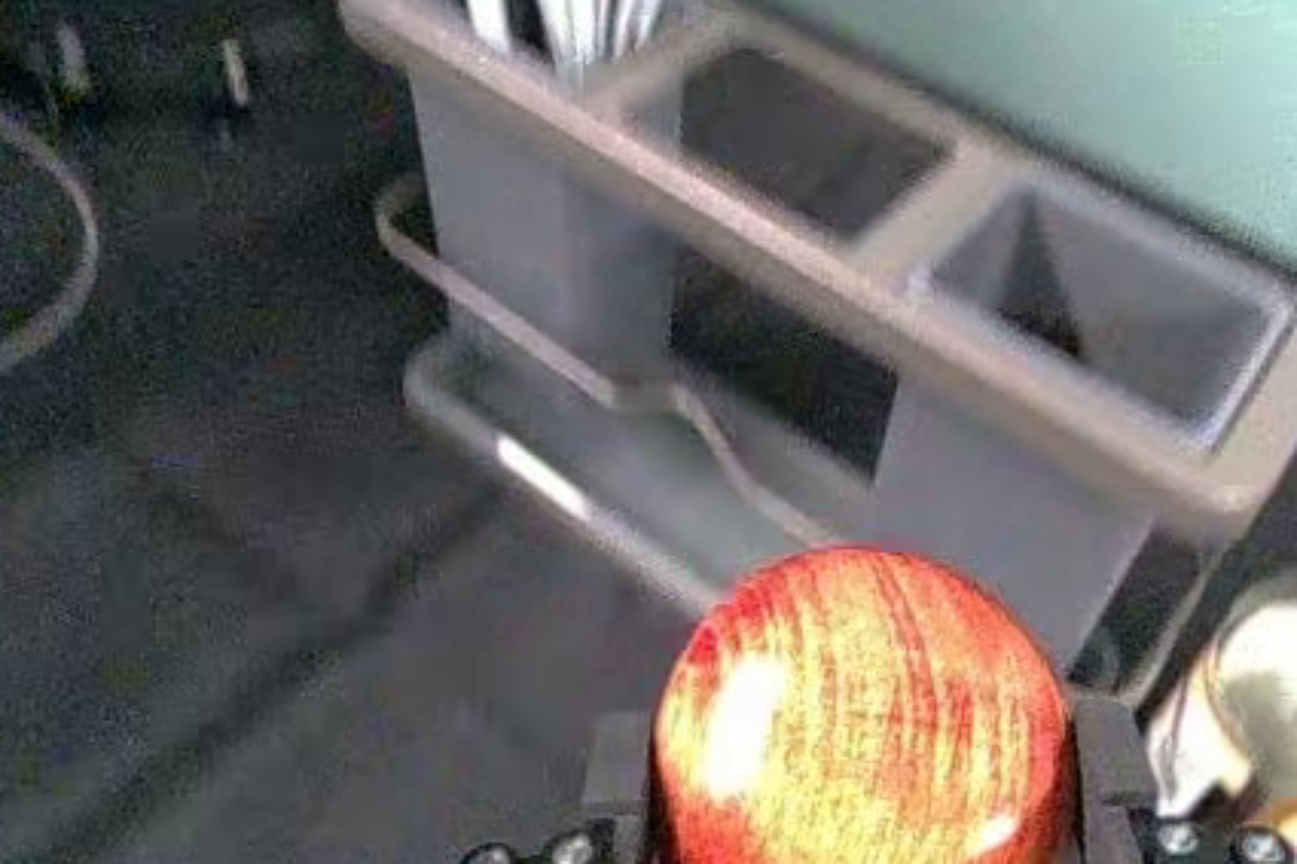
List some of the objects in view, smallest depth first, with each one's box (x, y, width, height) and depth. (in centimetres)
gray utensil holder: [873, 180, 418, 467]; 25.7 cm
gray utensil holder: [412, 79, 265, 303]; 30.8 cm

